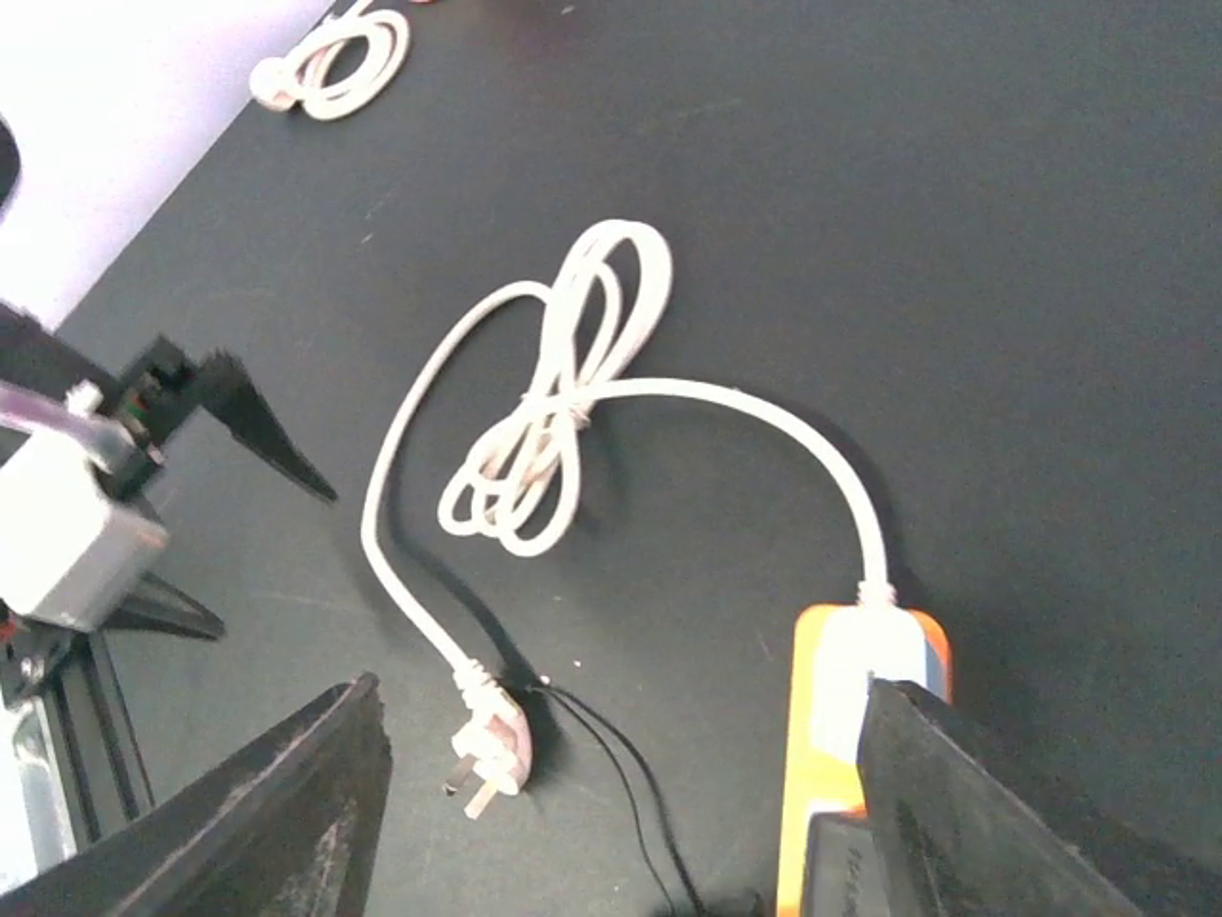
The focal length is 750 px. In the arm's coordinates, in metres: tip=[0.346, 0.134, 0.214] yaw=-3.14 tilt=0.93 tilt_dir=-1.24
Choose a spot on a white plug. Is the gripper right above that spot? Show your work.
White plug: pixel (487, 755)
Where the gripper would land: (817, 755)
Gap right in the image ≈ -0.145 m
Gap up in the image ≈ 0.002 m
Image right, in the arm's axes = (cos(yaw), sin(yaw)) = (cos(-3.14), sin(-3.14)) = (-1.000, -0.002)
Image up, in the arm's axes = (-sin(yaw), cos(yaw)) = (0.002, -1.000)
Move = gap right * image right + gap up * image up = -0.145 * (-1.000, -0.002) + 0.002 * (0.002, -1.000) = (0.145, -0.002) m
Target = tip + move = (0.346, 0.134) + (0.145, -0.002) = (0.491, 0.132) m
Distance to move = sqrt(0.145^2 + (-0.002)^2) = 0.145 m
Lined up (within 0.02 m)? 0.145 >= 0.02, so no
